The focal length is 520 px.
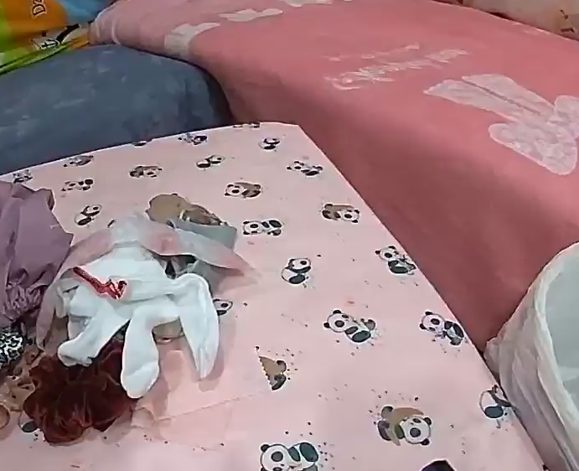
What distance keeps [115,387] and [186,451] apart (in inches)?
2.28

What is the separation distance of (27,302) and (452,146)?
436mm

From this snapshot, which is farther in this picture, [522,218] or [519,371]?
[522,218]

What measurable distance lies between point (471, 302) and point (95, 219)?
0.416 metres

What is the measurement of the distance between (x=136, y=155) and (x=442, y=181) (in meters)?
0.345

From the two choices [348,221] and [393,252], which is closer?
[393,252]

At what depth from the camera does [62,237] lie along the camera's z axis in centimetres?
32.4

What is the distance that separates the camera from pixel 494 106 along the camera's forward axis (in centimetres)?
59.6

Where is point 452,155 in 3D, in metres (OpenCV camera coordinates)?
(0.175, -0.089, 0.532)

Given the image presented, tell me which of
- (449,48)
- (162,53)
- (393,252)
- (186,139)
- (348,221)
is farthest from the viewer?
(162,53)

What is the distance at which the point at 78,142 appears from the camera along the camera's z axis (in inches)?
29.05

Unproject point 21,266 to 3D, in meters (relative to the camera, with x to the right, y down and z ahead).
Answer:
(-0.179, 0.016, 0.314)

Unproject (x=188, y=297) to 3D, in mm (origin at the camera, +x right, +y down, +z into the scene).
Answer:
(-66, 40, 331)

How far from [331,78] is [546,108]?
0.289m

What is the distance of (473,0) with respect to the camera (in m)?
1.108

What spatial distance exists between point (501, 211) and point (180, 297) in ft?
1.129

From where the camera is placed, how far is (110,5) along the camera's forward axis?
3.491 feet

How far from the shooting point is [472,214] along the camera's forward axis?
53.3 cm

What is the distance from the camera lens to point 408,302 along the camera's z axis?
15.36 inches

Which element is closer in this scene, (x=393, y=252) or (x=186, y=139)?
(x=393, y=252)

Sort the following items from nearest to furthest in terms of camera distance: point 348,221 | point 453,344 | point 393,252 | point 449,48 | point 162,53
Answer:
point 453,344 < point 393,252 < point 348,221 < point 449,48 < point 162,53

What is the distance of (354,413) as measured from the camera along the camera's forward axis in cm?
30.9

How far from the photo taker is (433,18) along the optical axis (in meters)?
0.955
